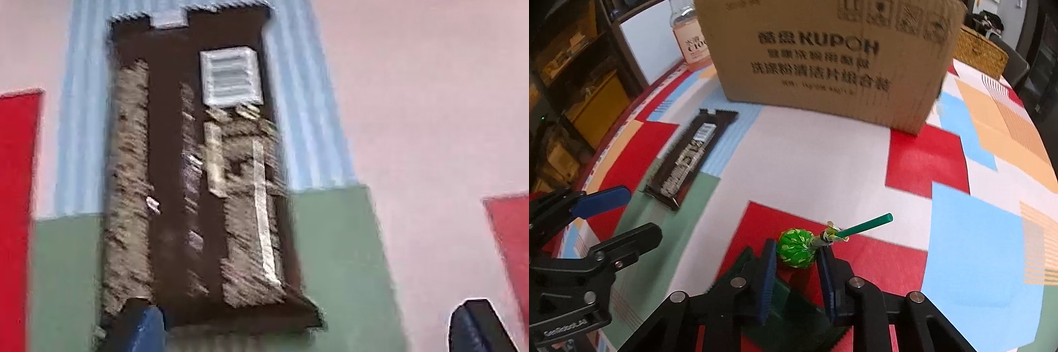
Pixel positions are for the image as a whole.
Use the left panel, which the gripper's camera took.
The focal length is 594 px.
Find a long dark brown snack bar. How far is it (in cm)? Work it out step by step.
Pixel: (203, 176)
Edges: (105, 186), (282, 167)
Apparent size = √((282 − 105)² + (186 − 167)²) = 178 px
Physical size ≈ 5.5 cm
Depth = focal length × physical size / apparent size = 594 × 5.5 / 178 = 18.4 cm
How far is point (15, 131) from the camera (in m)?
0.20
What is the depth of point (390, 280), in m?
0.18
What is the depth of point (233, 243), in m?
0.17
